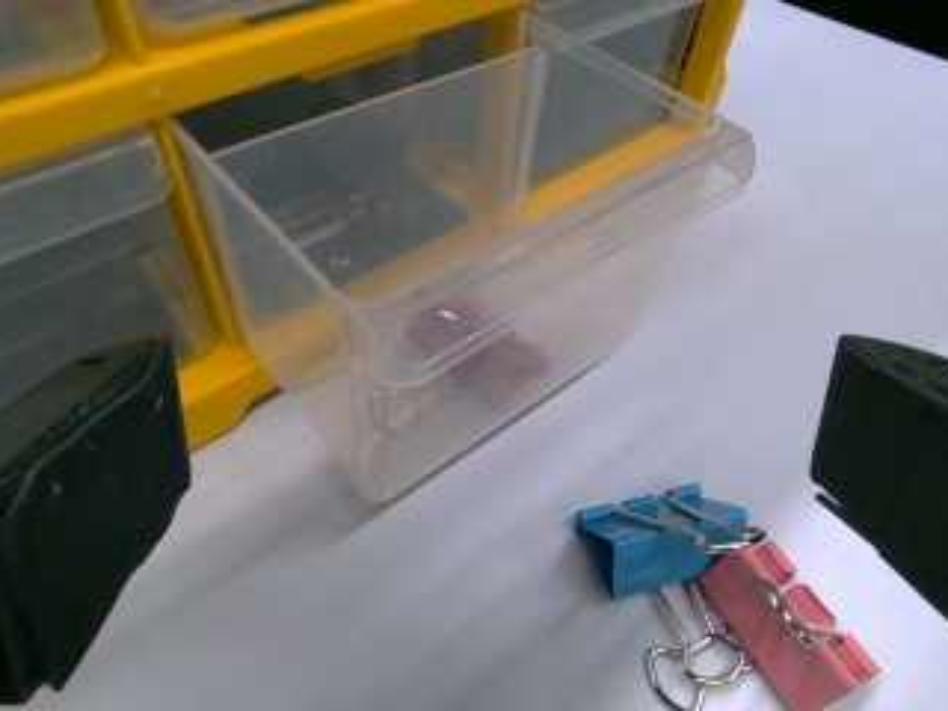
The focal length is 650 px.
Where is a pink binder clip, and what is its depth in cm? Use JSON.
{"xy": [810, 659], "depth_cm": 16.1}
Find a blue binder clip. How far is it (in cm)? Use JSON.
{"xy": [653, 540], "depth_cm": 17.8}
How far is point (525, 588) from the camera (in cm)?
18.8
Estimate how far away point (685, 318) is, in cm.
26.6
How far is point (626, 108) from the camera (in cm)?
19.0
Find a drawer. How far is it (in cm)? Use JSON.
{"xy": [439, 223], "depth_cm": 22.2}
